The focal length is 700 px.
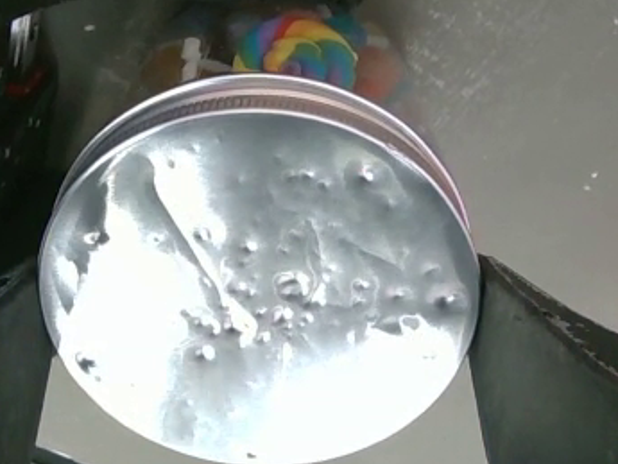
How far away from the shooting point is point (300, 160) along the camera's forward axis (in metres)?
0.121

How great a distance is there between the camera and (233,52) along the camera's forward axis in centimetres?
17.7

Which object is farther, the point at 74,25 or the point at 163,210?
the point at 74,25

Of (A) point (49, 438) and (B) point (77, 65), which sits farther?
(A) point (49, 438)

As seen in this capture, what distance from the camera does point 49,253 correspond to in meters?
0.128

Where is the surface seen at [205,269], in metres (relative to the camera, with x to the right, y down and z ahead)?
(-0.019, 0.007, 0.131)

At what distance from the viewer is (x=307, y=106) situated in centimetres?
11.8

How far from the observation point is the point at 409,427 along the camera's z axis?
31.4 centimetres

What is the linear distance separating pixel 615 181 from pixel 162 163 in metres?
0.175

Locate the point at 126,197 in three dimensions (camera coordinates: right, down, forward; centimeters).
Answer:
(-3.2, -0.6, 12.3)

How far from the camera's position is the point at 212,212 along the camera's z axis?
12.5 cm

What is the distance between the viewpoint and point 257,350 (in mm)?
139

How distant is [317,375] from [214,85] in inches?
2.39

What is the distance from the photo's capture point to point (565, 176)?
0.780 feet

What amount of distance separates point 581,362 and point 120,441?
0.268 m

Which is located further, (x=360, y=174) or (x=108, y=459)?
(x=108, y=459)

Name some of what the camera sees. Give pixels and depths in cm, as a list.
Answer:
- lid (244, 260): 13.0 cm

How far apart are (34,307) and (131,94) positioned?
10.8 centimetres
